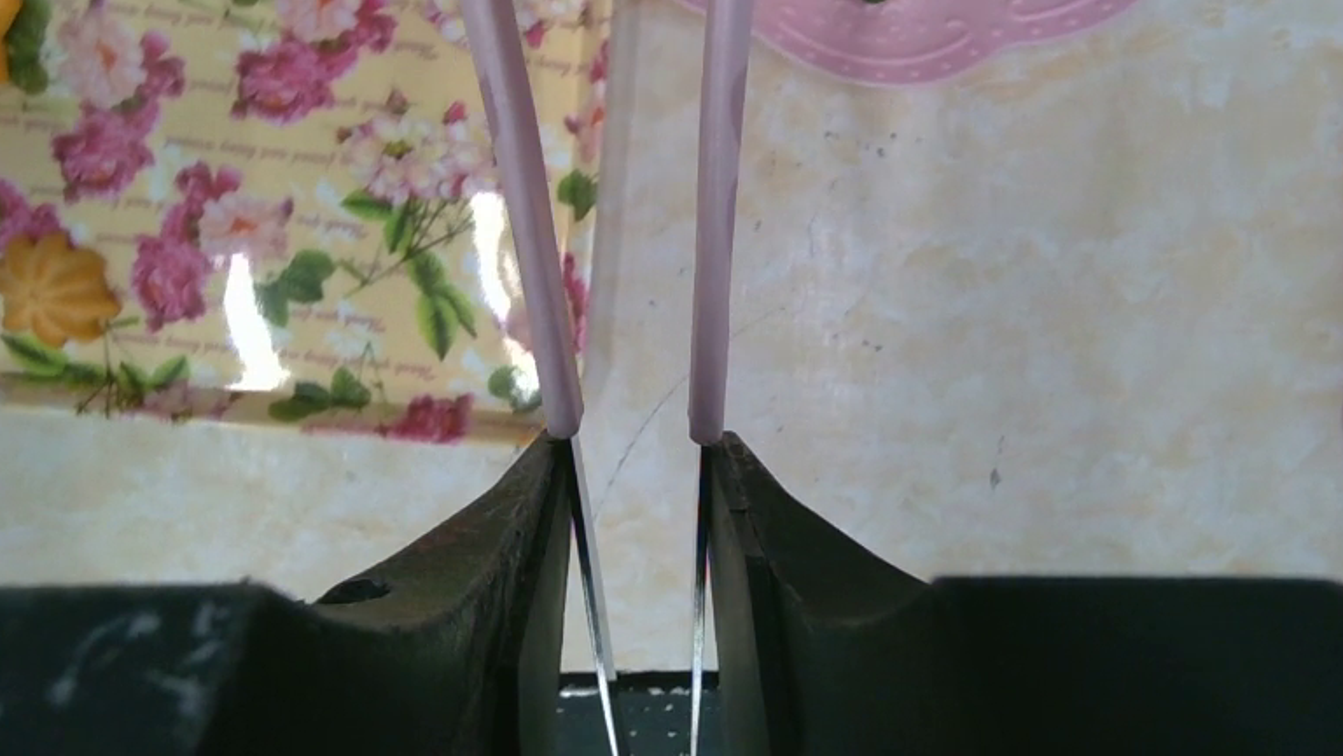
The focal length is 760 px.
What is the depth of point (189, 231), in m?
0.279
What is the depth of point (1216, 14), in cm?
28.6
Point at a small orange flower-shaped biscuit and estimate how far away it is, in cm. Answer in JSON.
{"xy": [62, 301], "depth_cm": 27.0}
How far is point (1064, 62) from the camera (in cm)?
28.7
